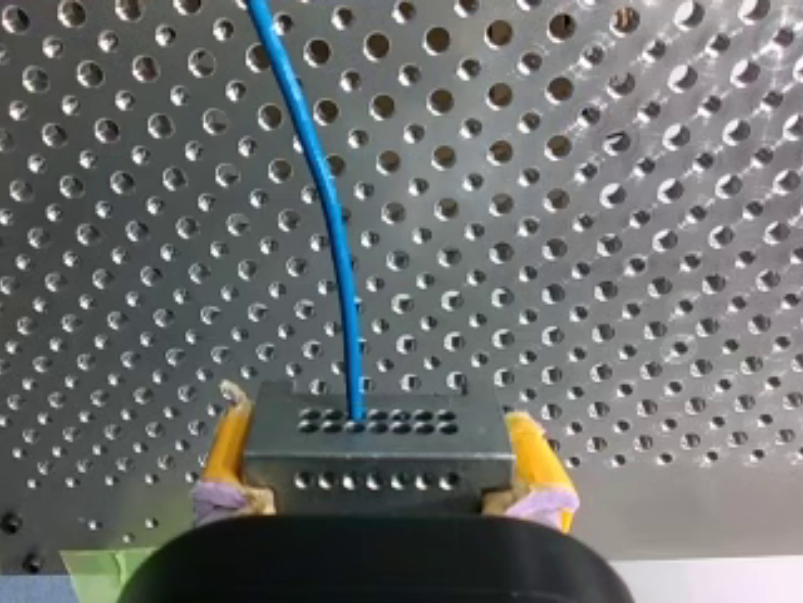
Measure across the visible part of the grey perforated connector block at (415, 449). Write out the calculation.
Real span ≈ 4.0 cm
Edge pixels: (249, 446), (508, 451)
Apparent span = √((508 - 249)² + (451 - 446)²) = 259 px
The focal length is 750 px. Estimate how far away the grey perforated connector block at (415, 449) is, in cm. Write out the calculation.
Depth = focal length × real span / apparent span = 750 × 4.0 / 259 = 11.6 cm
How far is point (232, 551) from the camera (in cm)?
8.2
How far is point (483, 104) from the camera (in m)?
0.261
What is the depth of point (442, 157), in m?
0.276
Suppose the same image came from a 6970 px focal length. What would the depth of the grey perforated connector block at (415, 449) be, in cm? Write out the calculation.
Depth = focal length × real span / apparent span = 6970 × 4.0 / 259 = 107.6 cm
